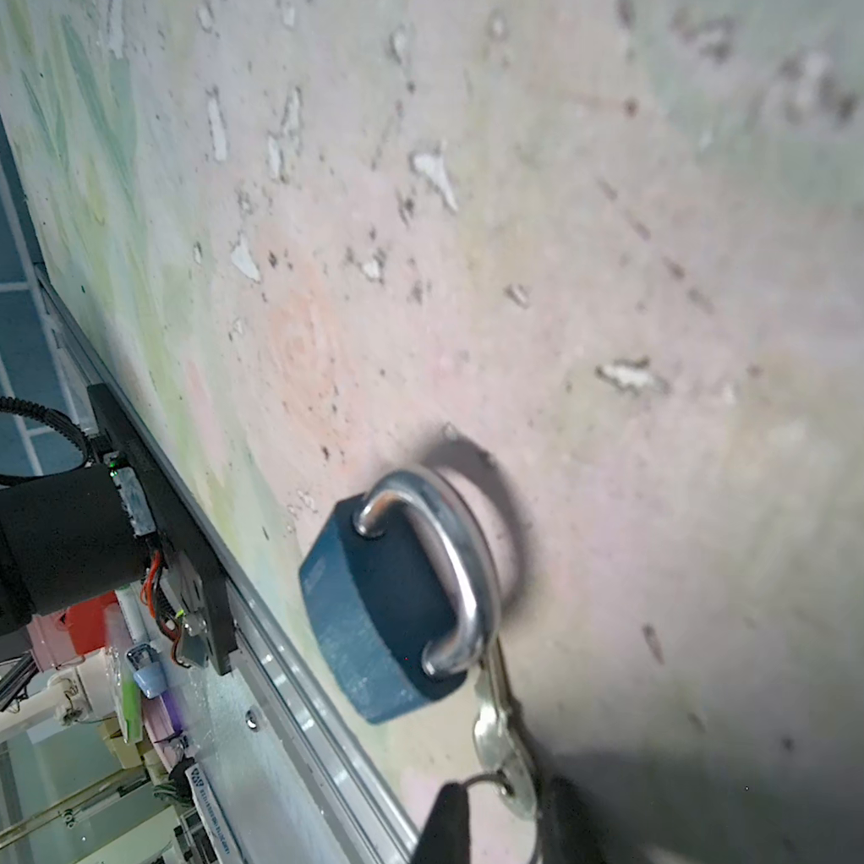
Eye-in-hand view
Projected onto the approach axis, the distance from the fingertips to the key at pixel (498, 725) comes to 0.009 m.
